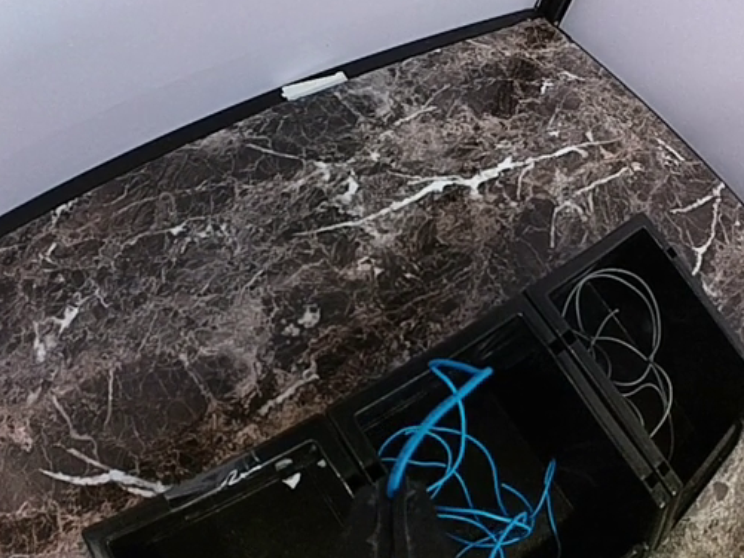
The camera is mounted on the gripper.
1. Is the small white strip seen at 306,88 rightward of where the gripper currently is? (yes/no)
no
2. Which way is the black tray seen at 715,374 from the fingertips, left or right, and how far? No need to be exact.
right by 221 mm
3. Approach-axis distance from fingertips to the black tray seen at 715,374, please. No need to be exact.
about 160 mm
4. How far does the hand need to go straight ahead to be even with the small white strip seen at 306,88? No need to be exact.
about 388 mm
